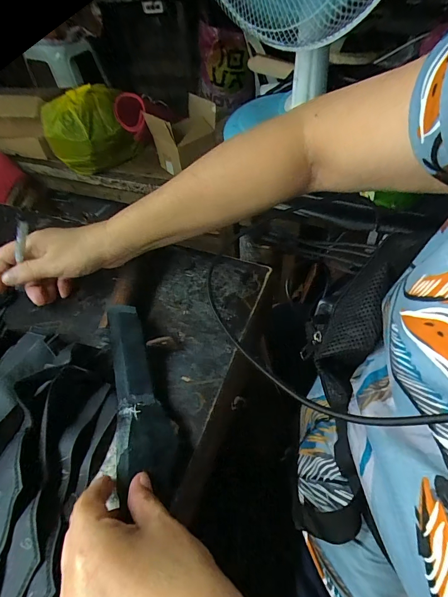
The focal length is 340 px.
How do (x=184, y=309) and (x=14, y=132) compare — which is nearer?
(x=184, y=309)

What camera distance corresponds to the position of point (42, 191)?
124.5cm

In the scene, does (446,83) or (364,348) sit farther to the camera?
(364,348)

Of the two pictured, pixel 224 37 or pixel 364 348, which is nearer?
pixel 364 348

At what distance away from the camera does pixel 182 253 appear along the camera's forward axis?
1.358 feet

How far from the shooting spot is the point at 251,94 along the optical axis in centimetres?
190.2

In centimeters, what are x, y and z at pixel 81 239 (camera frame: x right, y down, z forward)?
(-14.5, -6.0, 34.0)

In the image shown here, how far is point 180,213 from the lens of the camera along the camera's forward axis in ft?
1.100

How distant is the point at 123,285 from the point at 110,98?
0.901 m

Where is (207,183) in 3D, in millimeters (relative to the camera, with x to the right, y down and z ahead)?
(-16, -111, 323)

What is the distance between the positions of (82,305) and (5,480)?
193mm

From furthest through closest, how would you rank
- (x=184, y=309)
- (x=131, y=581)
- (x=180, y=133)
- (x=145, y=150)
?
(x=145, y=150) → (x=180, y=133) → (x=184, y=309) → (x=131, y=581)

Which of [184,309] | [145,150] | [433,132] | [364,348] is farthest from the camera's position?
[145,150]

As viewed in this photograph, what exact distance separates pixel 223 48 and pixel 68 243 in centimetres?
176.0

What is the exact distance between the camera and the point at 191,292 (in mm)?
378

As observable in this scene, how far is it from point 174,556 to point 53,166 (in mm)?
1305

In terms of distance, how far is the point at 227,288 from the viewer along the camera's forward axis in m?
0.375

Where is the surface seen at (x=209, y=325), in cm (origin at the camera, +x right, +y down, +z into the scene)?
(-1.5, 2.8, 34.7)

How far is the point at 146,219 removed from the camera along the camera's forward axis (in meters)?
0.338

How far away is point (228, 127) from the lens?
0.700 metres

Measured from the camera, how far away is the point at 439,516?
175mm

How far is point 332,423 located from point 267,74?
849 millimetres
